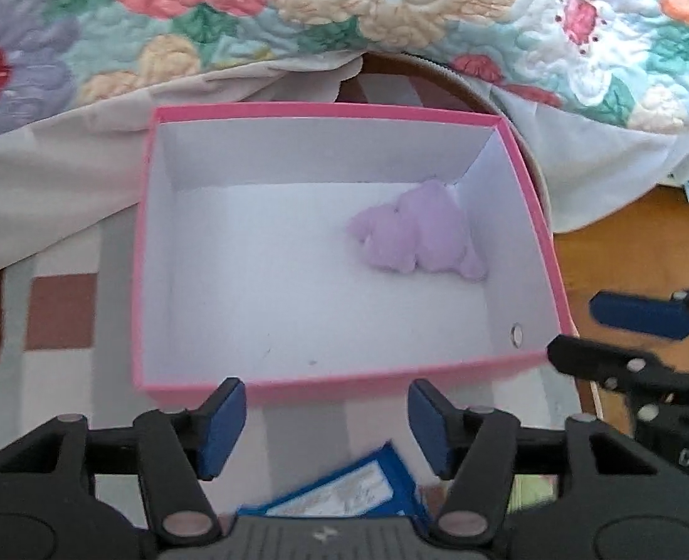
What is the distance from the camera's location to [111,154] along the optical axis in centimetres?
34.7

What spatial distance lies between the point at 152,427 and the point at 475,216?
1.259ft

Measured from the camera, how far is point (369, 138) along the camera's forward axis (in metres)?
0.374

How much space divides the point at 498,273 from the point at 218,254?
239mm

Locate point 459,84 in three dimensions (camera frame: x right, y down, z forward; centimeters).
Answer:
(9.8, -16.3, 36.2)

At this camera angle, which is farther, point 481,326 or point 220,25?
point 481,326

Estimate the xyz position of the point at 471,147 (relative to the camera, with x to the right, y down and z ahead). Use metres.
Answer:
(0.115, -0.119, 0.398)

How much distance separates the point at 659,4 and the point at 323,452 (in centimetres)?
43.9

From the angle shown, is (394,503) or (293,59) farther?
(293,59)

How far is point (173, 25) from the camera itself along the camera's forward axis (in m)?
0.304

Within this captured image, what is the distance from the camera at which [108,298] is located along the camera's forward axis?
35.7 cm

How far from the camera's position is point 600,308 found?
0.661 ft

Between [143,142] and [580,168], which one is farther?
[580,168]

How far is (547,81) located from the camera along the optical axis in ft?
1.085

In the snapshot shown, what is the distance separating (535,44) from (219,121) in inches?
9.69

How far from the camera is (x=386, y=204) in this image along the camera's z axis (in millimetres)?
413

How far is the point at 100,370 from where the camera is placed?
330 millimetres
